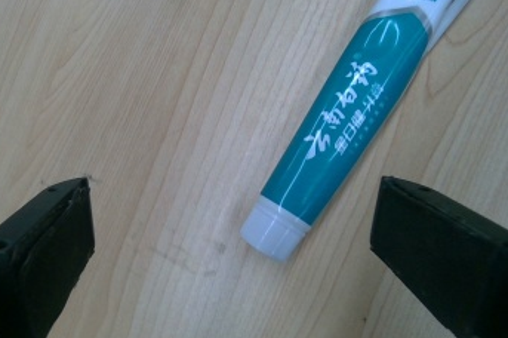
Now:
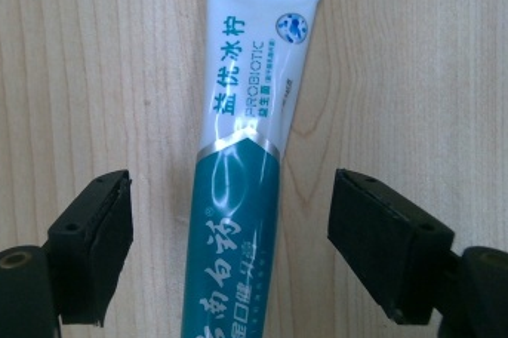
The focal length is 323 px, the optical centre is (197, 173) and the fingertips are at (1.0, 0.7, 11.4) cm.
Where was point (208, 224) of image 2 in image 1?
[352, 64]
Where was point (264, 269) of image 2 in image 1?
[381, 111]
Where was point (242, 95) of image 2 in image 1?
out of view
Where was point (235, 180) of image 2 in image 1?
[388, 39]
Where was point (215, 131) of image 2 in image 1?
[387, 3]
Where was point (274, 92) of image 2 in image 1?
out of view
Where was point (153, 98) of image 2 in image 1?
out of view
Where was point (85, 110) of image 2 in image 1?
out of view
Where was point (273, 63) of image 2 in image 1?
out of view
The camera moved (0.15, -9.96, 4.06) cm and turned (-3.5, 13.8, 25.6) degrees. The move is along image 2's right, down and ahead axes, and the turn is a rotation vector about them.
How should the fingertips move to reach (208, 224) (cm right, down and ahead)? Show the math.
Same point in image 1: (352, 64)
Lens distortion: small
With the camera's turn undone = (352, 64) rotated by (3.5, -13.8, -25.6) degrees = (207, 11)
Parallax in y = 11 - 224 = -213 px
Pixels from centre = 11 - 173 = -162 px
Depth = (focal length · move down - pixels from centre · move ahead) / parallax = (323 · (-9.96) - (-162) · 4.06) / (-213) = (-3217.08 - (-657.72)) / (-213) = -2559.36 / (-213) = 12.0 cm
Right of the camera = (x - centre x) · depth / focal length = (208 - 197) · 12.0 / 323 = 0.4 cm
Down from the camera = (y - centre y) · depth / focal length = (224 - 173) · 12.0 / 323 = 1.9 cm
Offset = (right, down, depth) - fingertips = (0.4, 1.9, 12.0) - (1.0, 0.7, 11.4) = (-0.6, 1.2, 0.6) cm
If I closed now, would that point be between the fingertips? maybe
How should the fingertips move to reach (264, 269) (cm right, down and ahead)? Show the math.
Same point in image 1: (381, 111)
Lens distortion: small
With the camera's turn undone = (381, 111) rotated by (3.5, -13.8, -25.6) degrees = (249, 45)
Parallax in y = 45 - 269 = -224 px
Pixels from centre = 45 - 173 = -128 px
Depth = (focal length · move down - pixels from centre · move ahead) / parallax = (323 · (-9.96) - (-128) · 4.06) / (-224) = (-3217.08 - (-519.68)) / (-224) = -2697.4 / (-224) = 12.0 cm
Right of the camera = (x - centre x) · depth / focal length = (264 - 197) · 12.0 / 323 = 2.5 cm
Down from the camera = (y - centre y) · depth / focal length = (269 - 173) · 12.0 / 323 = 3.6 cm
Offset = (right, down, depth) - fingertips = (2.5, 3.6, 12.0) - (1.0, 0.7, 11.4) = (1.5, 2.9, 0.6) cm
If I closed now, would that point be between the fingertips? no
